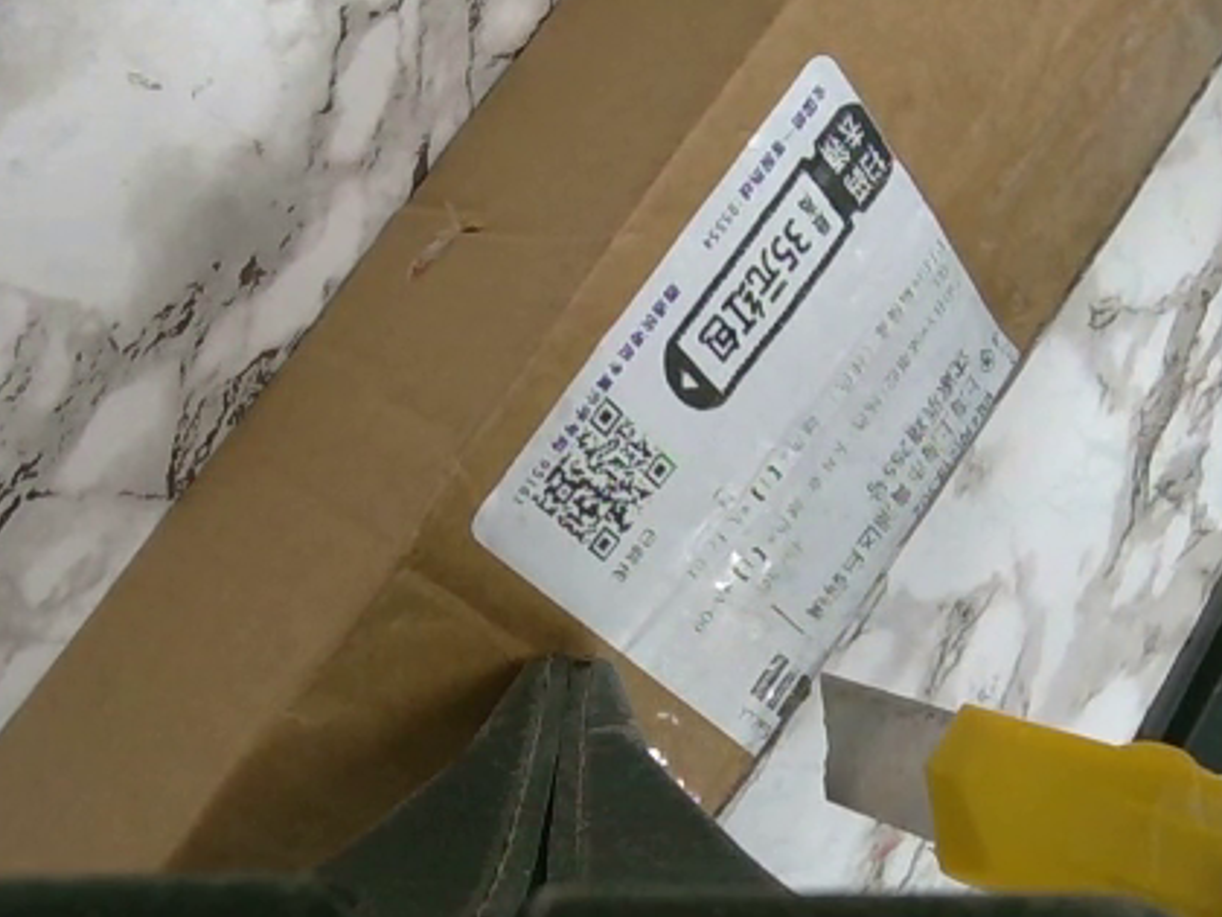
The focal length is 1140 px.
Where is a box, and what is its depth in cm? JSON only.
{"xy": [696, 365], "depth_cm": 14.5}
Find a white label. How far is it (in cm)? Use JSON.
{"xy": [714, 502], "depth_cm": 15.3}
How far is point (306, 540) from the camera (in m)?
0.144
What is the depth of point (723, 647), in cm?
16.1
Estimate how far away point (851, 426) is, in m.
0.162
